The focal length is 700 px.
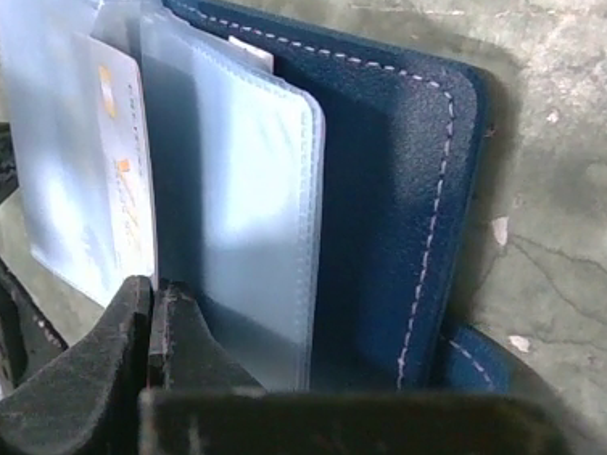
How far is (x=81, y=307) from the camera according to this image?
0.855ft

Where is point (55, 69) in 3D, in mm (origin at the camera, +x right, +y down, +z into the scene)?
(-61, -39, 165)

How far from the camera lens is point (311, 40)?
0.371 feet

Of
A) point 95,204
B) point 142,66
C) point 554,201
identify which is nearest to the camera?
point 554,201

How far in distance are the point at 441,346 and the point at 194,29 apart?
0.071m

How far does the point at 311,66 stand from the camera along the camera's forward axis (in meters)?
0.114

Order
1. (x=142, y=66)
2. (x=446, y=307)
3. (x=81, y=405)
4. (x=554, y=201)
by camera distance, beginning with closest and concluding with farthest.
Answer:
(x=81, y=405) → (x=554, y=201) → (x=446, y=307) → (x=142, y=66)

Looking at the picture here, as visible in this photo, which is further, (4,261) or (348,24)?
(4,261)

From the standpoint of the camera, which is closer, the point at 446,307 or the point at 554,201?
the point at 554,201

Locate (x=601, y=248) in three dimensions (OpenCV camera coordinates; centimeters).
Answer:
(3.7, 0.3, 9.5)

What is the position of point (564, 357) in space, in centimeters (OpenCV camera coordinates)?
(3.6, 1.8, 10.5)

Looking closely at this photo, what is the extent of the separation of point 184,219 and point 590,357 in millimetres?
78

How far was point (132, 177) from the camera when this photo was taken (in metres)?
0.149

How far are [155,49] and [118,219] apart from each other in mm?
46

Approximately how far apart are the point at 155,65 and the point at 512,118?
0.071m

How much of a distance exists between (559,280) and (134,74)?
3.29 inches

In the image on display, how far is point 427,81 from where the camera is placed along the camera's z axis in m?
0.100

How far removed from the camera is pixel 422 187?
0.350 ft

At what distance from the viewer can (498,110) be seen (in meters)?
0.099

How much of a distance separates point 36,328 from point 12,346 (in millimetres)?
34

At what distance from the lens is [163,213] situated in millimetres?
150

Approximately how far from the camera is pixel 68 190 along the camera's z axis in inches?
7.15

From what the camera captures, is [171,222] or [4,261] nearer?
[171,222]
